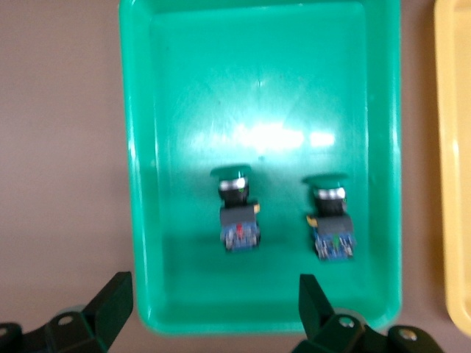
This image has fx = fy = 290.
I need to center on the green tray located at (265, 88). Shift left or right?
Hmm, right.

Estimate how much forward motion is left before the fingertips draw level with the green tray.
134 millimetres more.

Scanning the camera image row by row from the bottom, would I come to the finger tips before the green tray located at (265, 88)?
Yes.

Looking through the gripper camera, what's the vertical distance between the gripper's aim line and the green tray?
It's 133 millimetres up.

